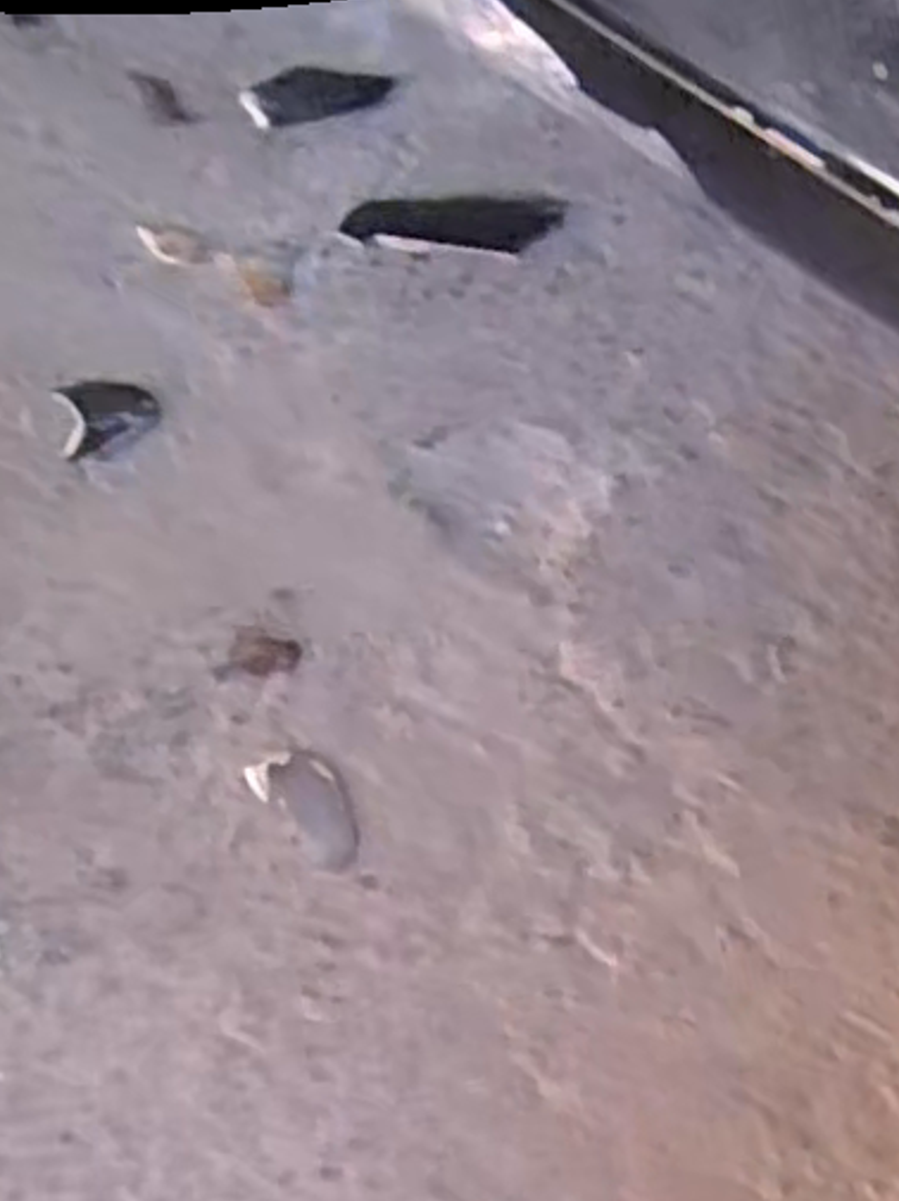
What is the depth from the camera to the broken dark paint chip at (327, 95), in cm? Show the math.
Edge pixels: (242, 108), (393, 77)
True size across the view ≈ 8.7 cm
Size in the image = √((393 − 242)² + (108 − 77)²) = 154 px
Focal length ≈ 1440 px
Depth = focal length × true size ÷ size in the image = 1440 × 8.7 ÷ 154 = 81.4 cm
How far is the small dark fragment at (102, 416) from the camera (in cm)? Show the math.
Edge pixels: (55, 397), (157, 397)
True size across the view ≈ 4.6 cm
Size in the image = 157 − 55 = 102 px
Depth = focal length × true size ÷ size in the image = 1440 × 4.6 ÷ 102 = 64.9 cm
